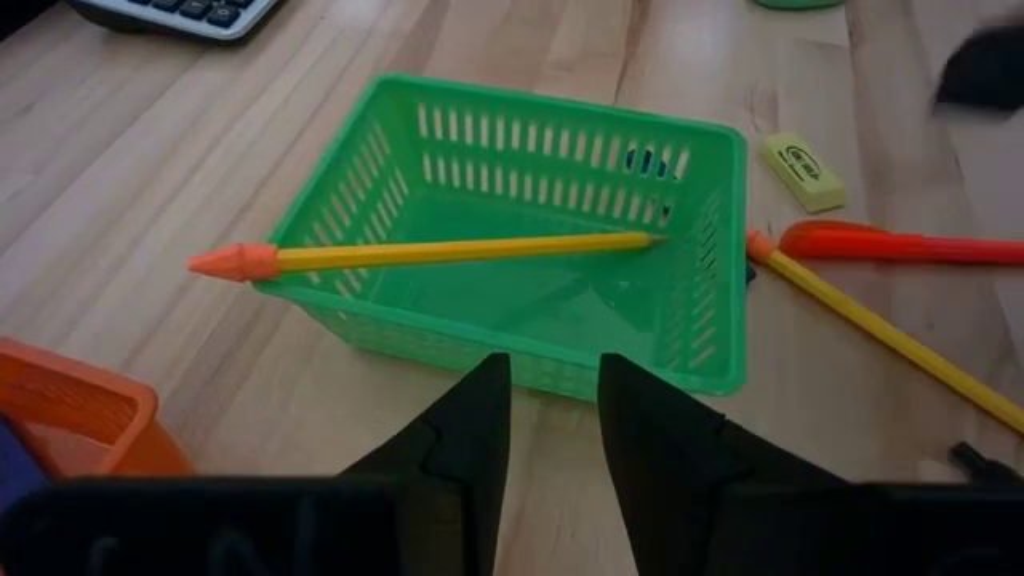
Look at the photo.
Which is at less depth: the yellow pencil or the green tray?
The yellow pencil
Distance of the yellow eraser from the lens?
Roughly 26.2 cm
The length of the yellow eraser is what?
Roughly 5.3 cm
